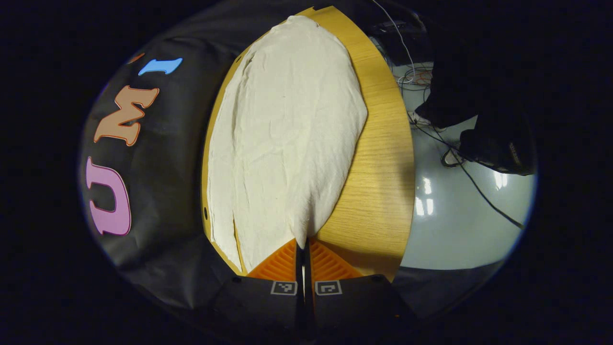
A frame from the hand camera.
The camera sees the white trousers located at <287, 129> at a depth of 0.172 metres.
The distance between the lens and point <383, 198> is 0.106 metres.
The distance of the white trousers located at <287, 129> from the table located at <383, 158> is about 0.114 metres.
In this photo, of the table located at <383, 158> and point <274, 289>, the one closer to the camera is point <274, 289>.
